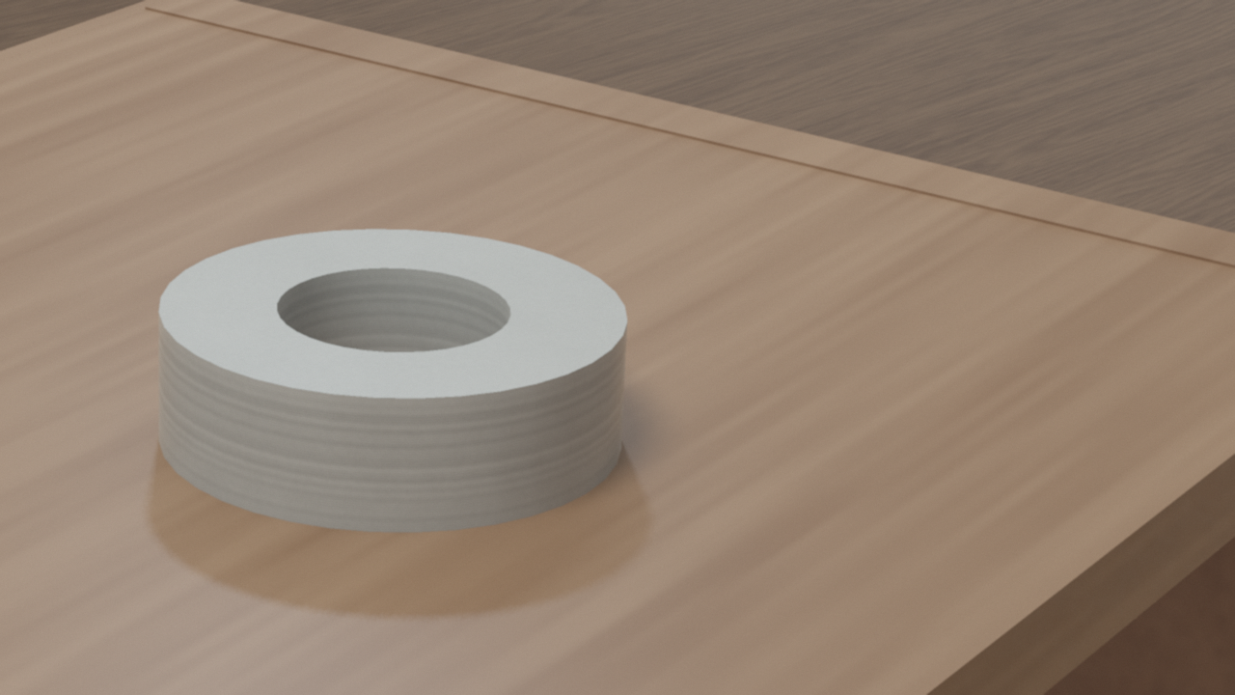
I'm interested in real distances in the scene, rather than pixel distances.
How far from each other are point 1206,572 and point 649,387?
12.4 cm

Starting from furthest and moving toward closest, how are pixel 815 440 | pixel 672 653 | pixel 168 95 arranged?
pixel 168 95 → pixel 815 440 → pixel 672 653

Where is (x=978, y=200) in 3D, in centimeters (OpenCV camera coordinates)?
(6.0, -2.4, 63.7)

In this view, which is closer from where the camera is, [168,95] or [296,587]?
[296,587]

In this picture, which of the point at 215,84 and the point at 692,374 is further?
the point at 215,84

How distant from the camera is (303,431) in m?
0.501

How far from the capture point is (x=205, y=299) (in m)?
0.527

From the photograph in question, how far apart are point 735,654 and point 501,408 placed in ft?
0.164

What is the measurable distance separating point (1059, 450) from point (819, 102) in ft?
10.917

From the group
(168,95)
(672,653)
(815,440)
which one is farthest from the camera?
(168,95)

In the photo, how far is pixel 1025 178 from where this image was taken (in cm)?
366.6

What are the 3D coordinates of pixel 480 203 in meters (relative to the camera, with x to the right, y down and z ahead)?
(-0.022, -0.023, 0.626)

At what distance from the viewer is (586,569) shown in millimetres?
497

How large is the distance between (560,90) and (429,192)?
0.060 meters

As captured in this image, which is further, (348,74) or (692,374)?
(348,74)

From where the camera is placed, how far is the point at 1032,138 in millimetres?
3779

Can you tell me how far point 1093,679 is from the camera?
2.133 ft

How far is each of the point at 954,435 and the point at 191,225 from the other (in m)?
0.136

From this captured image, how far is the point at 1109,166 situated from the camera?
146.06 inches

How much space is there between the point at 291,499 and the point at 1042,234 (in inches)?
6.60

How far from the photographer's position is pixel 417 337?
546mm

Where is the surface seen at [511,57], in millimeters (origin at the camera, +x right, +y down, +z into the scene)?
(-108, -297, 3950)

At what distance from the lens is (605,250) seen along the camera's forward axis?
0.608 meters
